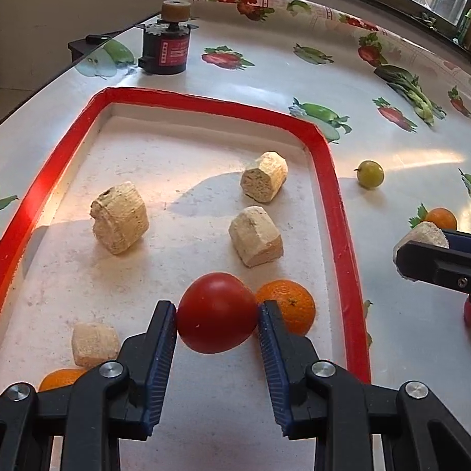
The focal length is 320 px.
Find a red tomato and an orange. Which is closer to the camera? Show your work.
Red tomato: pixel (219, 309), depth ≈ 11.4 cm
Orange: pixel (295, 302), depth ≈ 15.7 cm
Compare the depths: 11.4 < 15.7
Closer: red tomato
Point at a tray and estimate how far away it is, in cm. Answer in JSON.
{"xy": [216, 466], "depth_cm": 12.4}
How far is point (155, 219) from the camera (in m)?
0.212
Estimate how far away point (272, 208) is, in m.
0.237
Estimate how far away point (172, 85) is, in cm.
33.9
